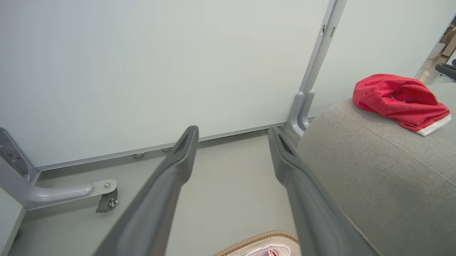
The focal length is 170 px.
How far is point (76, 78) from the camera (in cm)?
40.6
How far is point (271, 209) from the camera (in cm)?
55.0
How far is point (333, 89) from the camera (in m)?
0.837
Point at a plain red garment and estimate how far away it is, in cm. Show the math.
Position in the image: (393, 95)
Opposite edges: (395, 120), (413, 79)
Size in the image = √((413 - 395)² + (120 - 79)²) = 45 px
Physical size ≈ 9.4 cm
Distance from the camera = focal length · physical size / size in the image = 170 · 9.4 / 45 = 35.5 cm
